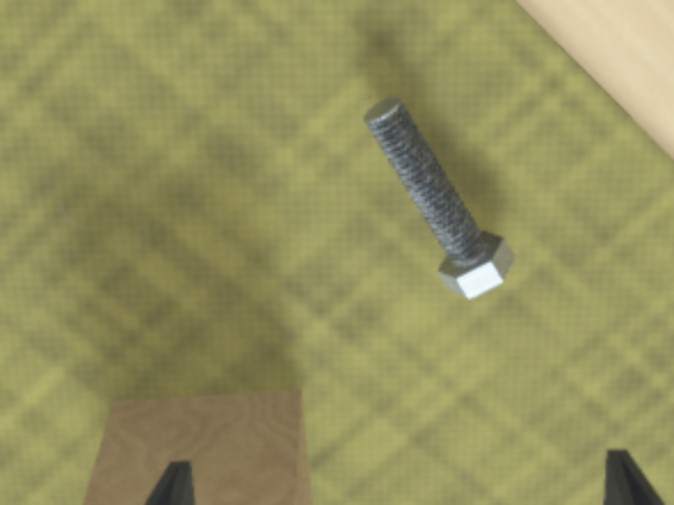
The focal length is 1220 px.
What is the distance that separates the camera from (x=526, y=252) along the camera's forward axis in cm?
23.9

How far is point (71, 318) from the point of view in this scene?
246 mm

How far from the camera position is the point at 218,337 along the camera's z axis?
24.8 centimetres

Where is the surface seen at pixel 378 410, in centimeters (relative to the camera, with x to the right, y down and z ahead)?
(0.9, 3.3, 25.7)

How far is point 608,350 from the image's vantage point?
0.818 ft

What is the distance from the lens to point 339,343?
24.9 centimetres

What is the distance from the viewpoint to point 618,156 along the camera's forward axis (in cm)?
22.9

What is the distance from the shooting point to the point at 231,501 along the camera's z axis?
224 mm

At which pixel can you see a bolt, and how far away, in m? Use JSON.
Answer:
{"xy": [439, 204], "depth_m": 0.223}

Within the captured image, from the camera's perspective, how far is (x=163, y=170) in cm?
23.1
